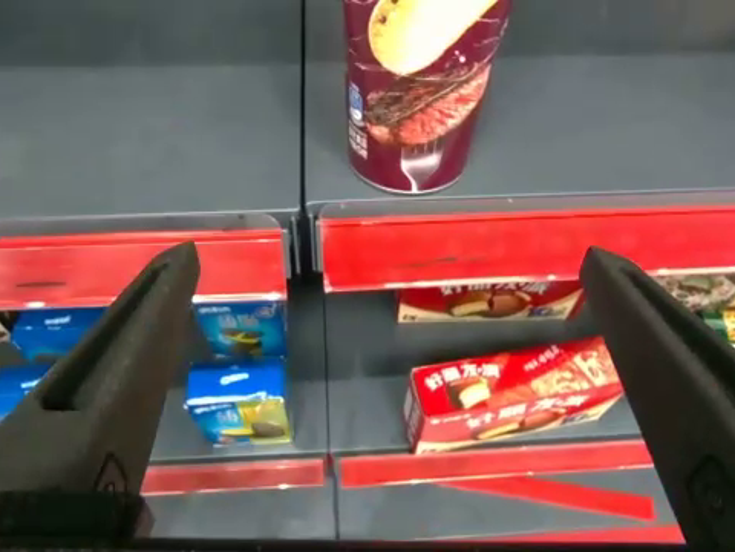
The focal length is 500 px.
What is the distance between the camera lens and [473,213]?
0.830ft

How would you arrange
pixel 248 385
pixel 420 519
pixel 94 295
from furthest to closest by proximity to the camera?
pixel 420 519, pixel 248 385, pixel 94 295

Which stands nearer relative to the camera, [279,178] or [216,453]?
[279,178]

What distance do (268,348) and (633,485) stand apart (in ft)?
2.161

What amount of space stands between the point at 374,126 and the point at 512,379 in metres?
0.355

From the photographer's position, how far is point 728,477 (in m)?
0.076

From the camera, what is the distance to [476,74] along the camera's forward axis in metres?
0.210

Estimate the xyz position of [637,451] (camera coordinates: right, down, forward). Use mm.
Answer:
(307, 200, 572)

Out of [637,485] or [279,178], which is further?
[637,485]

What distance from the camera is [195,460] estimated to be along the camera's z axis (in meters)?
0.542

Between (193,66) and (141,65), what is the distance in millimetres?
35

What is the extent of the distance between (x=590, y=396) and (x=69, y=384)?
0.528 m

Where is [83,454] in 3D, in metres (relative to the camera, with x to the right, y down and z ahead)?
(-0.040, 0.025, 0.069)

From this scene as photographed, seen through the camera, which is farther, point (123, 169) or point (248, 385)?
point (248, 385)

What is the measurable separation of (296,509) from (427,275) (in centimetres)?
67.5

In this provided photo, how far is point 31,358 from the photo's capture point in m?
0.534

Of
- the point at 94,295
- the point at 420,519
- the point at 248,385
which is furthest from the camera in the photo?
the point at 420,519

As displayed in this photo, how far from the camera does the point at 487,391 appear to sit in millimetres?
496

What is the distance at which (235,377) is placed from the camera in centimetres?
47.4

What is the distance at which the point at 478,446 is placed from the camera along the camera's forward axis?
56.7 centimetres

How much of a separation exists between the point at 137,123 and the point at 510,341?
0.497 meters

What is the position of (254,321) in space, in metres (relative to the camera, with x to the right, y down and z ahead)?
(-0.124, 0.050, 0.547)

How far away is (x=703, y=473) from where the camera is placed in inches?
3.21
